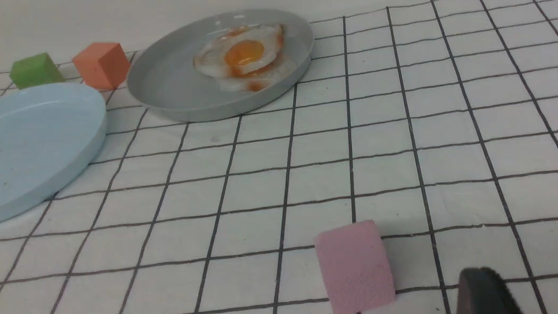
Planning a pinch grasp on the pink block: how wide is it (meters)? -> 0.035
